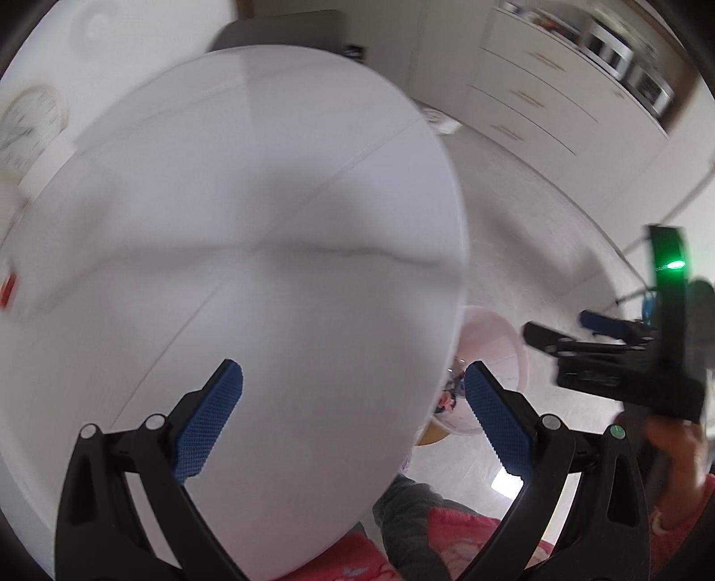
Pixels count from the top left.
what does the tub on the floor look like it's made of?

It looks like thin, pale plastic.

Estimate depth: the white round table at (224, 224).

About 26.2 cm.

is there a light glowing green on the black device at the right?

Yes, a small green light is lit near its top.

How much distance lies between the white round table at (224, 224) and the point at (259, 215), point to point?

Straight line: 4.0 cm.

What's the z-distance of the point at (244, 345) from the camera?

It's about 21.8 cm away.

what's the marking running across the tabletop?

There are thin grey veins like those in marble.

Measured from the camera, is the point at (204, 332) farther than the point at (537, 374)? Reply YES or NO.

NO

